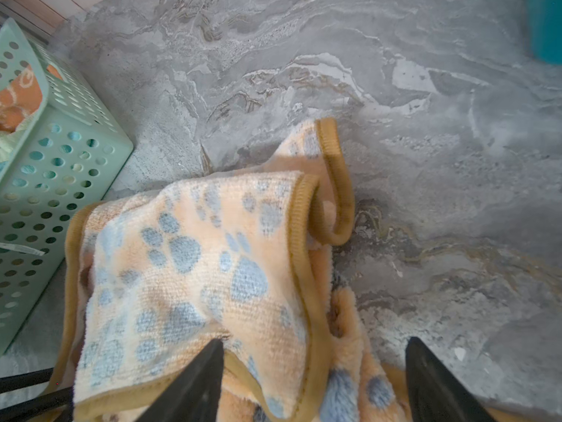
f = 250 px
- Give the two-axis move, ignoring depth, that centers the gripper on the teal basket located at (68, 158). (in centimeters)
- 24.0cm to the left and 1.8cm up
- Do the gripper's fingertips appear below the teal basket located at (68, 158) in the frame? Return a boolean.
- true
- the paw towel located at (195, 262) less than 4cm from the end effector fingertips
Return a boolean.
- false
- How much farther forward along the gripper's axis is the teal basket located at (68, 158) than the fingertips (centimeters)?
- roughly 18.3cm
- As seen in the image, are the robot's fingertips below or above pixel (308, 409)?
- above
